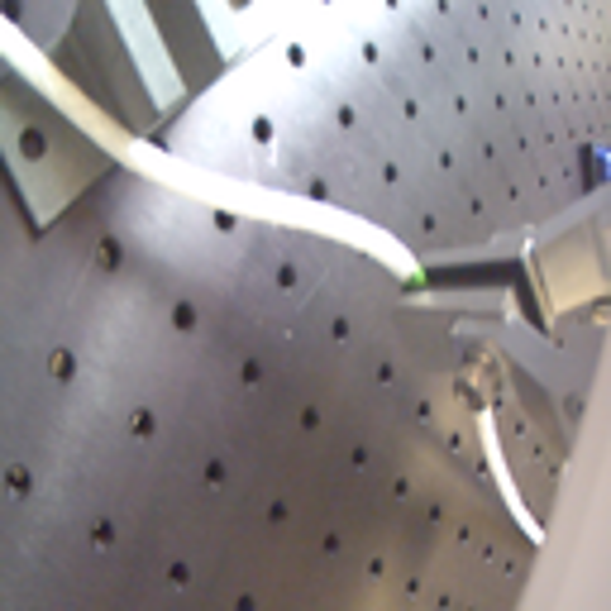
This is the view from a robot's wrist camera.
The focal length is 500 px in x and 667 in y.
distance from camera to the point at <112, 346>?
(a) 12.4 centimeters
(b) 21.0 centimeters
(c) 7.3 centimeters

a

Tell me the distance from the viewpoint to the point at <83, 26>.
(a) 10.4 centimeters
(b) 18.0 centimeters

a

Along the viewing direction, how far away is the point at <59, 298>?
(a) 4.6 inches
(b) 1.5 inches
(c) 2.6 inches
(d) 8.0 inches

a

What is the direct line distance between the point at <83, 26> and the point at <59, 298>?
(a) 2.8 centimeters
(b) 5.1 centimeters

b

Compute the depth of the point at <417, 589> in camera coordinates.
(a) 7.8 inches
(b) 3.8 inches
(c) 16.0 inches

a

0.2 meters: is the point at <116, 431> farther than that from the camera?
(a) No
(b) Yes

a

